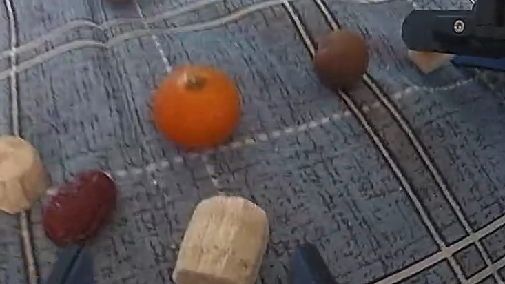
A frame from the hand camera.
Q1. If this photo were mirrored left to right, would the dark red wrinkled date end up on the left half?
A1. No

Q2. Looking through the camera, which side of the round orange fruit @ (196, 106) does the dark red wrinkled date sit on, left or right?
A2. Left

